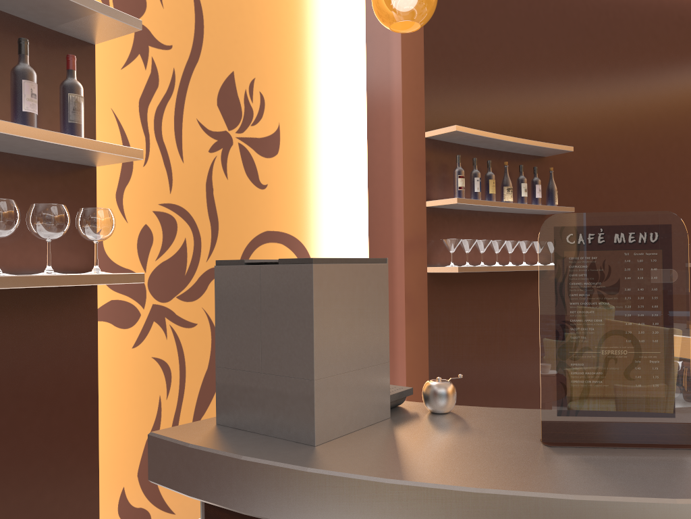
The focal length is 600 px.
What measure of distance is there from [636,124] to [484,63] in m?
1.73

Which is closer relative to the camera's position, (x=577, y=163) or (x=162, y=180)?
(x=162, y=180)

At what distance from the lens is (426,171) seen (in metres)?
3.85

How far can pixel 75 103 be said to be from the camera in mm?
1936

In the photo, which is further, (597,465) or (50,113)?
(50,113)

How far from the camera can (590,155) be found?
4857mm

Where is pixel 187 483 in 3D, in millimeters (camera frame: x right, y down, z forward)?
(-291, 413, 1104)

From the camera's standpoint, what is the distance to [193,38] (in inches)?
135

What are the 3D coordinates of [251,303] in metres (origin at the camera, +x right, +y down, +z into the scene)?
(-0.19, 0.09, 1.18)

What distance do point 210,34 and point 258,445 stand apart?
3011mm

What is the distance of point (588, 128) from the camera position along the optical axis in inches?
191

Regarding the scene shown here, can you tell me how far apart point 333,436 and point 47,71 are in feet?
5.41

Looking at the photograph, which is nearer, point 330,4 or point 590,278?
point 590,278

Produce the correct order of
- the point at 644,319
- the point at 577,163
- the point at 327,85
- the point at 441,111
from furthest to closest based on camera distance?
1. the point at 577,163
2. the point at 327,85
3. the point at 441,111
4. the point at 644,319

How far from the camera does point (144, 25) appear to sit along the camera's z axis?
320cm

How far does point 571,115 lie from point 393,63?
150 cm

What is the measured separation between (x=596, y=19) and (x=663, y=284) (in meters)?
4.60

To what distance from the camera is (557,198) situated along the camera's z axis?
14.6ft

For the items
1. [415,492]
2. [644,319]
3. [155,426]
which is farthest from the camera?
[155,426]

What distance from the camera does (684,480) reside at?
0.89 meters

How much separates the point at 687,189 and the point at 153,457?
541 centimetres

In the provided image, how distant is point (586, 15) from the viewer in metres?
4.86

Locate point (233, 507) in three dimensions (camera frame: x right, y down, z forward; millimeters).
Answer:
(-194, 429, 1037)
